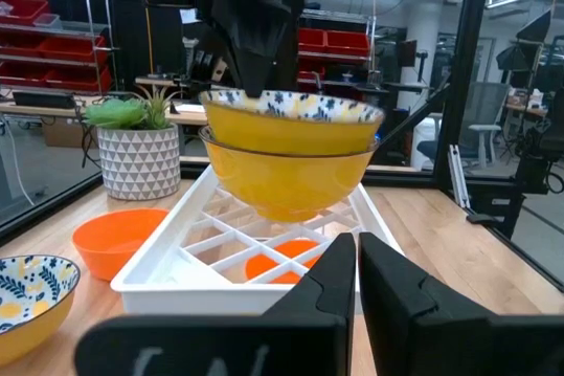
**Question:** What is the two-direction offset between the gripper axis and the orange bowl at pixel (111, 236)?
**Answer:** 28.8 cm left, then 14.5 cm down

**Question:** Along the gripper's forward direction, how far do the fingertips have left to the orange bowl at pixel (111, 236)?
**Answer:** 28.8 cm

